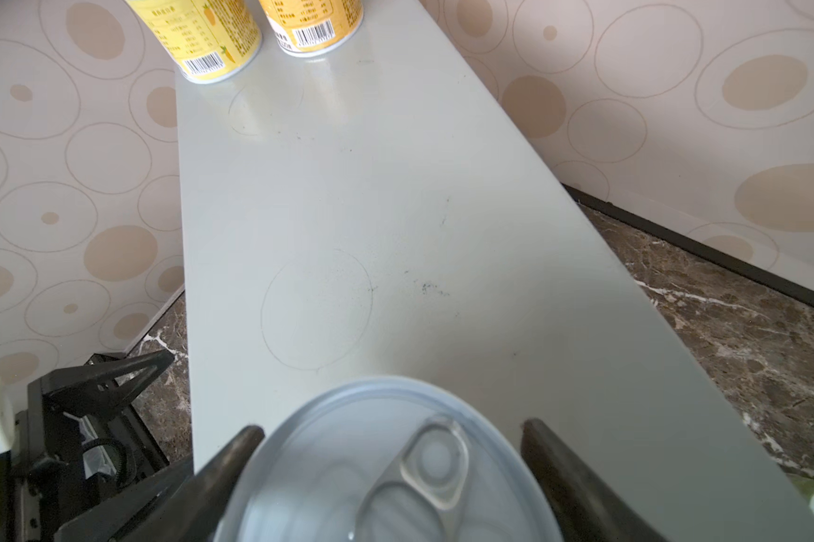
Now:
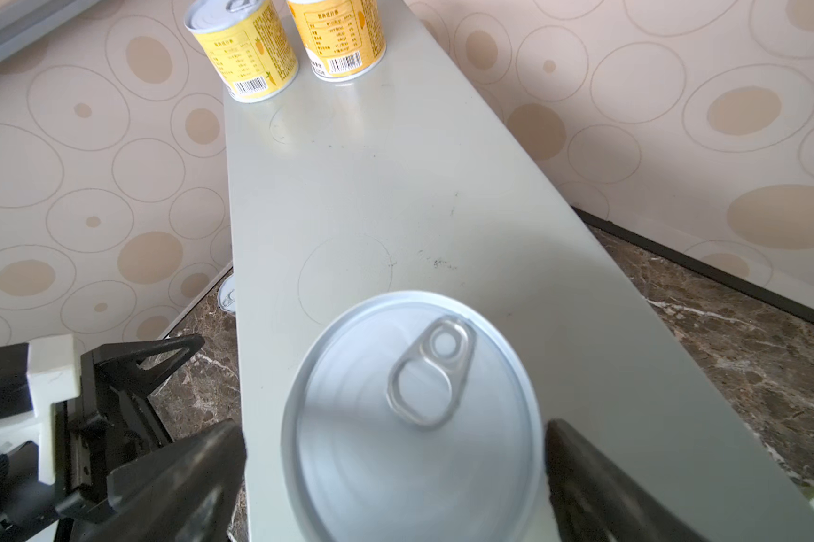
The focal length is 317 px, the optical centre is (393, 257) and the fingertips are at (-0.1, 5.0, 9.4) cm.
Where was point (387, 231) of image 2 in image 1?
[366, 246]
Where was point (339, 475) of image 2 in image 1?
out of view
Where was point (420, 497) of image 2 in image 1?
out of view
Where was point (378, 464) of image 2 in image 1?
out of view
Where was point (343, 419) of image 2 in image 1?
out of view
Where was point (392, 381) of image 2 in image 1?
[362, 520]
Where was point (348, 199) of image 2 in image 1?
[321, 204]
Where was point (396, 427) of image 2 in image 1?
out of view
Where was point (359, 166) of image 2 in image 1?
[333, 162]
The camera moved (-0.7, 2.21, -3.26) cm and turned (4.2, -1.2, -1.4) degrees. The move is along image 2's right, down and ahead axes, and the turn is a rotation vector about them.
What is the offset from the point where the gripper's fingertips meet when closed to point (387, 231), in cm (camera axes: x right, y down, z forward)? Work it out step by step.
Same point in image 1: (366, 246)
Lens distortion: small
With the camera's turn undone = (366, 246) rotated by (-4.2, 1.2, 1.4) degrees = (373, 269)
Shift in y = 269 − 231 = 38 px
Pixels from centre = 269 − 257 = 12 px
Depth = (focal length × move down − pixels from centre × move ahead) ÷ shift = (317 × 2.21 − 12 × (-3.26)) ÷ 38 = (700.57 − (-39.12)) ÷ 38 = 739.69 ÷ 38 = 19.5 cm
Right of the camera = (x − centre x) × depth ÷ focal length = (387 − 393) × 19.5 ÷ 317 = -0.4 cm
Down from the camera = (y − centre y) × depth ÷ focal length = (231 − 257) × 19.5 ÷ 317 = -1.6 cm
Offset = (right, down, depth) − fingertips = (-0.4, -1.6, 19.5) − (-0.1, 5.0, 9.4) = (-0.3, -6.6, 10.1) cm
Would the fingertips close on that exact spot? no
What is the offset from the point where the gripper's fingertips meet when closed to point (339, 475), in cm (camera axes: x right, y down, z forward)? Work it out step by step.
Same point in image 1: out of view, so can't triangulate
Depth ≈ 8.9 cm
Right of the camera ≈ -1.5 cm
Down from the camera ≈ 5.8 cm
Offset = (right, down, depth) − fingertips = (-1.5, 5.8, 8.9) − (-0.1, 5.0, 9.4) = (-1.4, 0.8, -0.5) cm
Would the fingertips close on that exact spot? yes
